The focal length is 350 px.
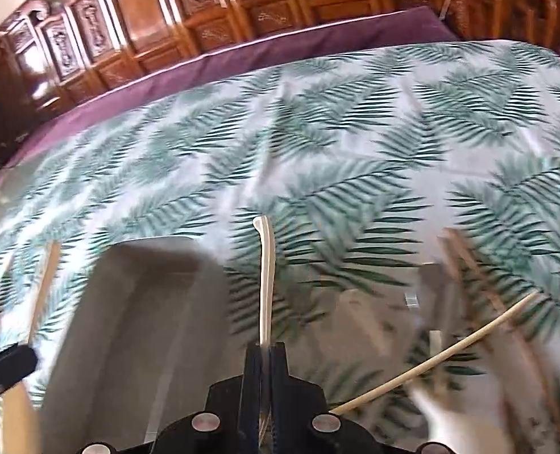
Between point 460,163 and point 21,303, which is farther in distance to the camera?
point 21,303

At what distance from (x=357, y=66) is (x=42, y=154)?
77.8cm

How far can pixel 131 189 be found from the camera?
1.486ft

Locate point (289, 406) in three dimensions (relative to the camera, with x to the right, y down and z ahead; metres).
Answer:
(0.003, 0.047, 0.083)

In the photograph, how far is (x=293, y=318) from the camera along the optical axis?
0.840 ft

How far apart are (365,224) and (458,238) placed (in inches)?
3.17

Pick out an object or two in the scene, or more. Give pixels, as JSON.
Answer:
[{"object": "thin pale utensil", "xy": [265, 276]}]

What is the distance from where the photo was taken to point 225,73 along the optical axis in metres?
0.939

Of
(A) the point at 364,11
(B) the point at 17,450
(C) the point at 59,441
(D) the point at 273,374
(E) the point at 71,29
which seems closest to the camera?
(D) the point at 273,374

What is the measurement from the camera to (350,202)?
0.316 meters

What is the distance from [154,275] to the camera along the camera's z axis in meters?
0.316

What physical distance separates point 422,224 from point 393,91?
0.233m

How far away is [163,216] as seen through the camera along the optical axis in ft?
1.268

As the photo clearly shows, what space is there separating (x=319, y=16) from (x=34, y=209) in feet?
3.352

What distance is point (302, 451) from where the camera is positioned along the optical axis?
68 millimetres

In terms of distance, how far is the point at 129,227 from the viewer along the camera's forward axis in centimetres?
39.5

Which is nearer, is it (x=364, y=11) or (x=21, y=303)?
(x=21, y=303)

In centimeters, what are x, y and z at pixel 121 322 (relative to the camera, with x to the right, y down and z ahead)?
(-15.0, 8.7, 29.8)
